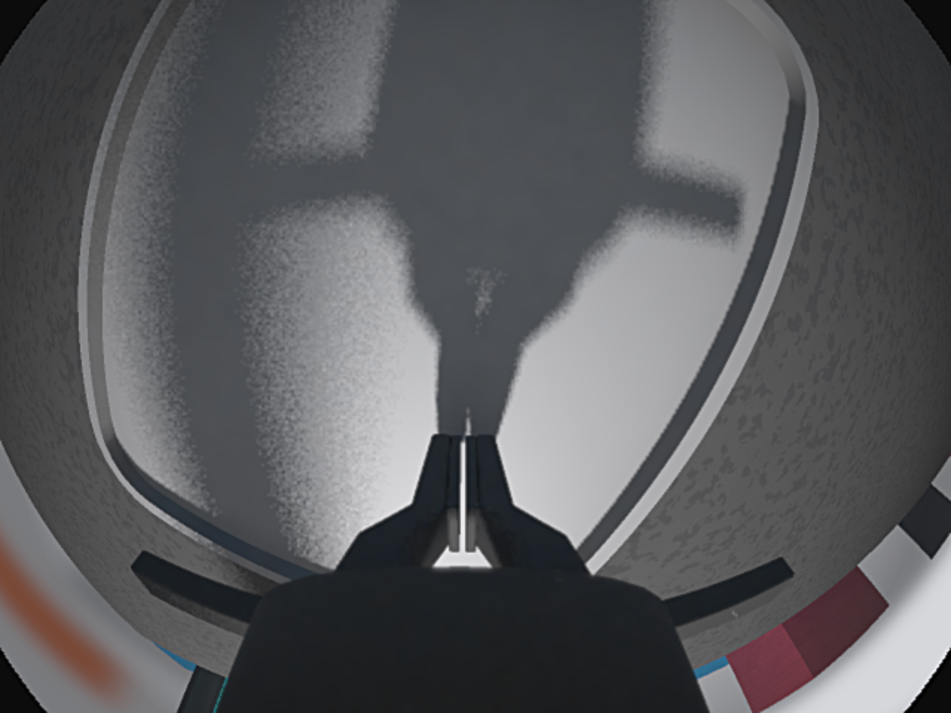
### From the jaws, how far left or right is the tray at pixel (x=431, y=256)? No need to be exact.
7 mm left

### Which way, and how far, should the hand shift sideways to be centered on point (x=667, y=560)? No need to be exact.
94 mm right

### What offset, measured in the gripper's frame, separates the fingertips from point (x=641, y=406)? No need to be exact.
52 mm right; 10 mm up; 7 mm forward

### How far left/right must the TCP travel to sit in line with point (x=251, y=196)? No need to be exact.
54 mm left

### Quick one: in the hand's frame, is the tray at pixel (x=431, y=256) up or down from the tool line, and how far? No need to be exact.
50 mm up

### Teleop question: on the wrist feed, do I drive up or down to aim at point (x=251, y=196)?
Up

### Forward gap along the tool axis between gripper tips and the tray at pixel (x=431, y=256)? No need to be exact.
7 mm

